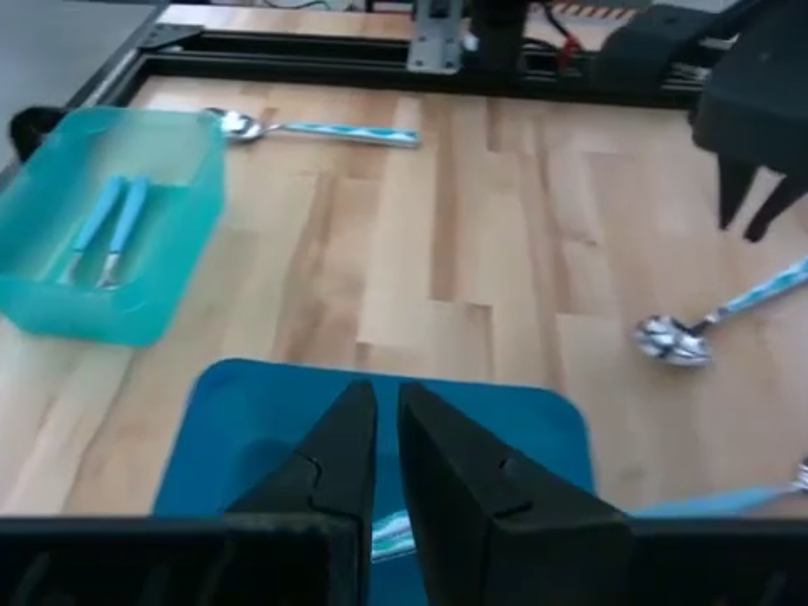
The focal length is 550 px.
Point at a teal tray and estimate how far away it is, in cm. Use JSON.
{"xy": [108, 142], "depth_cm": 44.4}
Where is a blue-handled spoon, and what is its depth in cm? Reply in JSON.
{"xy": [670, 339], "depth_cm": 34.0}
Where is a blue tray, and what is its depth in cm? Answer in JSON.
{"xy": [258, 401], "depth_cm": 29.0}
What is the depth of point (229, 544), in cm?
3.5
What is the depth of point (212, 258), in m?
0.412
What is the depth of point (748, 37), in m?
0.212
